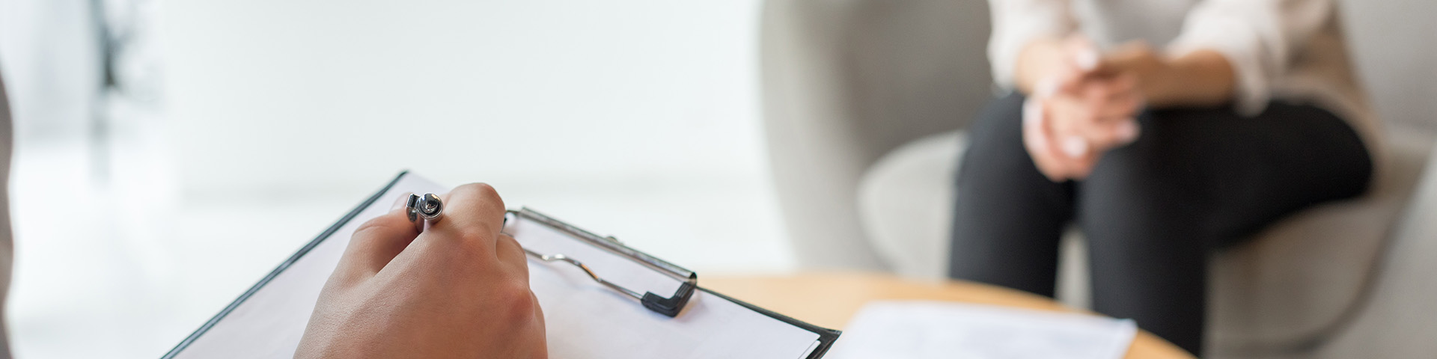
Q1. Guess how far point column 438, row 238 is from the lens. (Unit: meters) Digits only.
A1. 0.568

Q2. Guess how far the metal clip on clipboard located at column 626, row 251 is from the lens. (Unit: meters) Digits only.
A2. 0.648

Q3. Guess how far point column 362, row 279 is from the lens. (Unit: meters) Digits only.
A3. 0.578

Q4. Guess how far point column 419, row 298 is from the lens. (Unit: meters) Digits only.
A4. 0.567

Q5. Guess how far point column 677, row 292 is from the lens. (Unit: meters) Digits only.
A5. 0.627

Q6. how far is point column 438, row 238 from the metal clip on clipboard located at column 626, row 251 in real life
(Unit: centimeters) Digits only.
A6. 11.5

